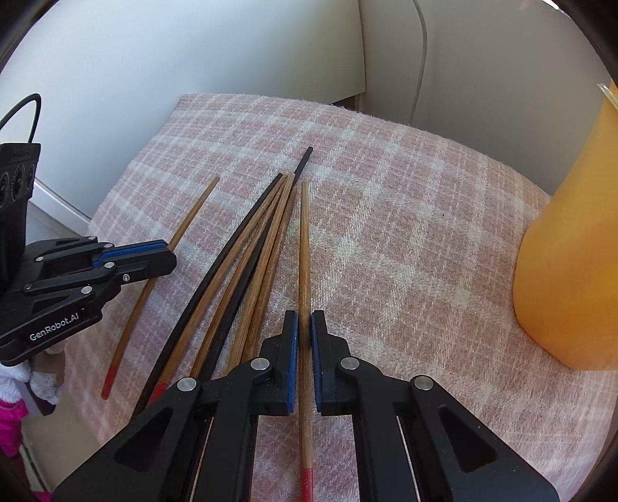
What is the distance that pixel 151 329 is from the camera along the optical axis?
0.144m

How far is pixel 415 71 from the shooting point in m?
0.250

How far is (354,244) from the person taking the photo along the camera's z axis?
0.464ft

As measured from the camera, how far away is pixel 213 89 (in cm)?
27.7

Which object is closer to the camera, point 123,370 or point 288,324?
point 288,324

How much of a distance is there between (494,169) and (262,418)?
249 millimetres

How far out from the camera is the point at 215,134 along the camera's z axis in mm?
211

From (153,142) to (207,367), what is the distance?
0.284 m

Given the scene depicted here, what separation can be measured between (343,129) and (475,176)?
0.116m

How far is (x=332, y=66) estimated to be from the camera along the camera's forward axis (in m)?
0.327

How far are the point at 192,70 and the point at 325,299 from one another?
0.351 metres

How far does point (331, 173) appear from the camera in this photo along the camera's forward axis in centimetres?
16.4

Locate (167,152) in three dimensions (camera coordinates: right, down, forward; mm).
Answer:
(-157, -120, 220)

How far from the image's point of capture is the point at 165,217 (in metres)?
0.181

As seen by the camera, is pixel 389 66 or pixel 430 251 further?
pixel 389 66

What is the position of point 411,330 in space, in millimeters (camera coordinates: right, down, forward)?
(59, 40, 117)

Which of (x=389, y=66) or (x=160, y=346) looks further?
(x=389, y=66)
